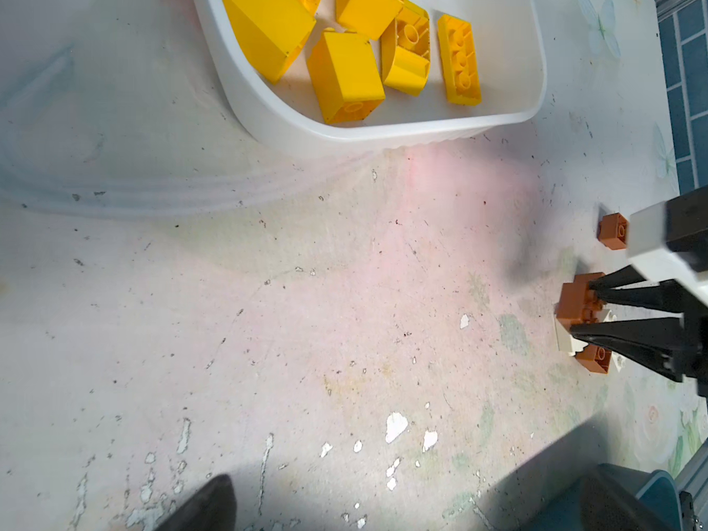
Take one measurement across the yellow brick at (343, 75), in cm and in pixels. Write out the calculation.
True size ~ 4.4 cm
Opposite edges: (312, 84), (377, 66)
Size in pixels = sqrt((377 - 312)**2 + (84 - 66)**2) = 67 px
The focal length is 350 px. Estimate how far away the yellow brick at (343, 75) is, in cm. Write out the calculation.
Distance from the camera = focal length * true size / size in pixels = 350 * 4.4 / 67 = 23.0 cm
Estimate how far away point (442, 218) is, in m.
0.302
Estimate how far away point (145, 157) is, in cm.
18.7
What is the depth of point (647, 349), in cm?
25.0
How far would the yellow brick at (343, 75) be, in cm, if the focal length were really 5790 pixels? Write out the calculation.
Distance from the camera = focal length * true size / size in pixels = 5790 * 4.4 / 67 = 380.2 cm
